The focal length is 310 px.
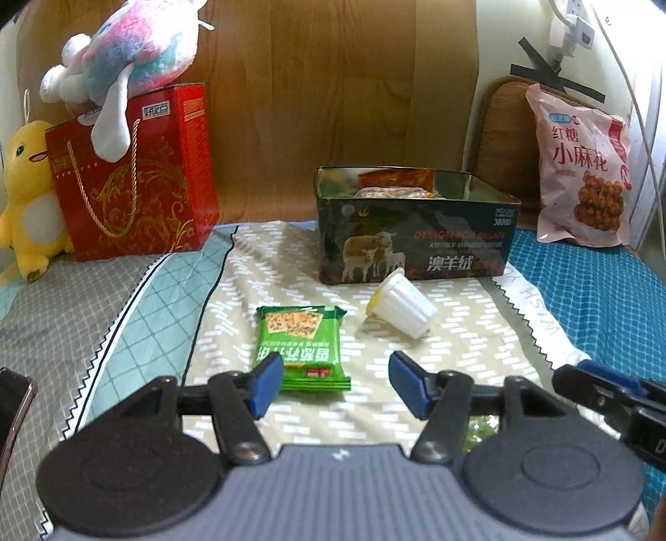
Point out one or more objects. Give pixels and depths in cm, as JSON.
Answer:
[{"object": "green cracker packet", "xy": [301, 348], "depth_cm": 20.5}, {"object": "open tin", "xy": [412, 233], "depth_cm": 27.3}]

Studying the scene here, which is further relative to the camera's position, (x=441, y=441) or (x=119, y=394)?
(x=119, y=394)

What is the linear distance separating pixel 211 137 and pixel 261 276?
0.229 meters

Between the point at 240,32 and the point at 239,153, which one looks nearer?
the point at 240,32

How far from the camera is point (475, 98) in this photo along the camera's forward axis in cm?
35.3

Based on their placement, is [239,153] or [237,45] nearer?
[237,45]

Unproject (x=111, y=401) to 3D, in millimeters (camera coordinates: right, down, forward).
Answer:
(-171, 86, 171)

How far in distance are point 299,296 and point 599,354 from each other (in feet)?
0.930

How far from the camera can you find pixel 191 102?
280 millimetres

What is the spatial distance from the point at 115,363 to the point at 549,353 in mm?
362

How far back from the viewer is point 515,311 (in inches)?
10.28

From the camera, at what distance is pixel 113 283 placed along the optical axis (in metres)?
0.281

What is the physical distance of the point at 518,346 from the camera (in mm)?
227

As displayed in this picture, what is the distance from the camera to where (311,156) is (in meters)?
0.404

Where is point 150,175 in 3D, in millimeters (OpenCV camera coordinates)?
(-216, -124, 285)

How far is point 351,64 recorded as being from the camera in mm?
317

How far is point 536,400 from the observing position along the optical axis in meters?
0.077

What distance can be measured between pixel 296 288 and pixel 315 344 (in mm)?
89
